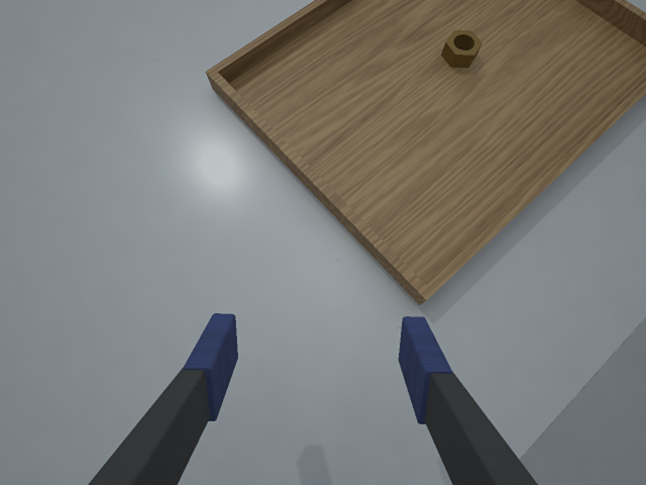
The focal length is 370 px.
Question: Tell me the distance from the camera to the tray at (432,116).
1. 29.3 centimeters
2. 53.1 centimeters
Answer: 1. 29.3 centimeters

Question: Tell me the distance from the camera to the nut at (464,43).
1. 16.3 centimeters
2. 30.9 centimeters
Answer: 2. 30.9 centimeters

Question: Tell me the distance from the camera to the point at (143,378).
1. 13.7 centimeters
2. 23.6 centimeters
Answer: 2. 23.6 centimeters

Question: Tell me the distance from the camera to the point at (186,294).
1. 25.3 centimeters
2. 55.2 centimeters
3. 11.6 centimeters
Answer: 1. 25.3 centimeters

